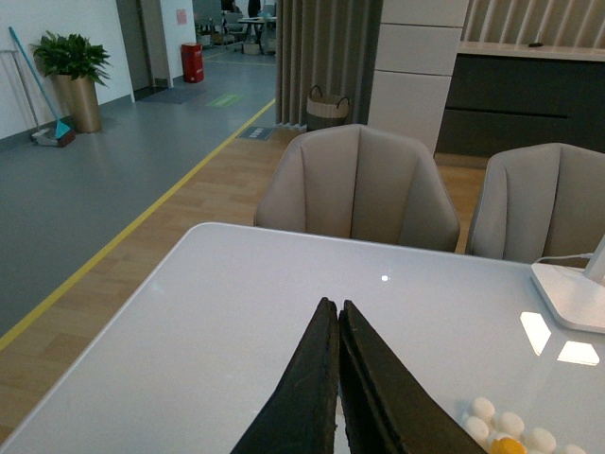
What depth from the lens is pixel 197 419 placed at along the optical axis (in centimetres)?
44.8

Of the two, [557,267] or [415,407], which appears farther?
[557,267]

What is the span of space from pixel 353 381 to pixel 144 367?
50.9 centimetres

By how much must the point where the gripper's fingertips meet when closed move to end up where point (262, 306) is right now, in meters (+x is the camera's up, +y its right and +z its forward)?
(-0.102, -0.074, 0.523)

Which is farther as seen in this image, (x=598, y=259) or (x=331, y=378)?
(x=598, y=259)

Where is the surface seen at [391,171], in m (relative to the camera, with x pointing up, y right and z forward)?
(0.133, 0.198, 0.828)

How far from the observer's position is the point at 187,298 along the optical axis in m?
0.636

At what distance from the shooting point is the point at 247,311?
614 mm

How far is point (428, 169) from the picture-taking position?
2.653 ft

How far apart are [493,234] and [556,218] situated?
0.132 metres

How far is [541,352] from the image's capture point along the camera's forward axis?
0.555 metres

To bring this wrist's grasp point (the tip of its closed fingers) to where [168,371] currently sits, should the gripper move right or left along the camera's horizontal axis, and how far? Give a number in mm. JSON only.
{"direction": "left", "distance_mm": 188}

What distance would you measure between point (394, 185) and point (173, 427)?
0.626 metres

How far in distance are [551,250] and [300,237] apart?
21.37 inches

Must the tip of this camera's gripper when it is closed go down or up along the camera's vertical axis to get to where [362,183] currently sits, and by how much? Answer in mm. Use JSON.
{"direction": "up", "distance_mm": 130}

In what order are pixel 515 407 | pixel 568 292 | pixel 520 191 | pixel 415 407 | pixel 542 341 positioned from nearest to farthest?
pixel 415 407 < pixel 515 407 < pixel 542 341 < pixel 568 292 < pixel 520 191

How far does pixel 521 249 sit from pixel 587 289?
0.160m

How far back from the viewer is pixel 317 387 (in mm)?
67

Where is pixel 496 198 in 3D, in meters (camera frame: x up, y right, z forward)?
(0.073, 0.413, 0.795)

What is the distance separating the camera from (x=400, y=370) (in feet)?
0.238

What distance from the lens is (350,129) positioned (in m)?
0.832

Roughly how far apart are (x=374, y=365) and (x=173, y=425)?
449 millimetres

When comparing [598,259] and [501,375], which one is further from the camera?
[598,259]

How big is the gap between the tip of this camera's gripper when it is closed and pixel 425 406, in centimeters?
4.1

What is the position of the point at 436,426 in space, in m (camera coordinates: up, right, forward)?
(-0.031, 0.021, 0.060)

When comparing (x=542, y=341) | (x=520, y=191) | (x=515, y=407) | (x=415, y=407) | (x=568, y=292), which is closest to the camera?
(x=415, y=407)

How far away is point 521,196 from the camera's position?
2.594ft
